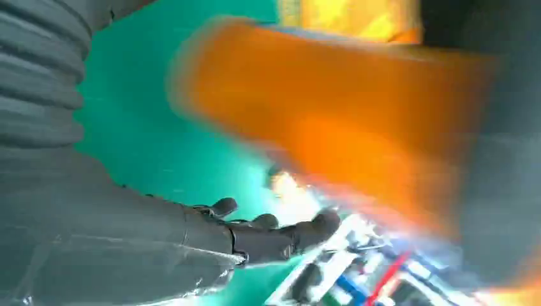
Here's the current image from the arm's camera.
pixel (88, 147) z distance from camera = 0.247 m
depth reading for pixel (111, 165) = 0.269 m
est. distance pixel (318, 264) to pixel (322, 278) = 0.048 m
